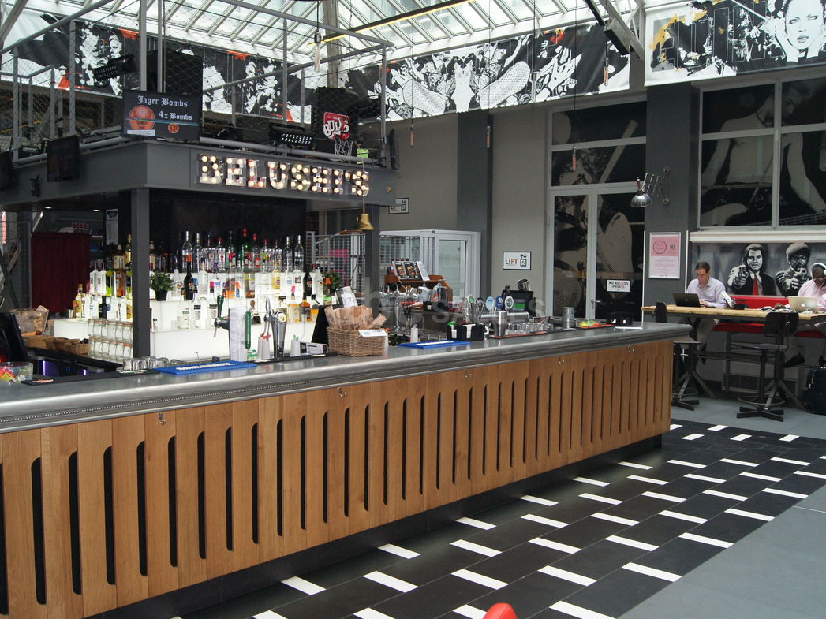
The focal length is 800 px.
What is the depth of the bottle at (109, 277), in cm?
575.0
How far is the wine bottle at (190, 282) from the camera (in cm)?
612.5
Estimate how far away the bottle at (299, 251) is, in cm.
655.0
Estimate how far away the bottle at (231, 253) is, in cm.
649.0
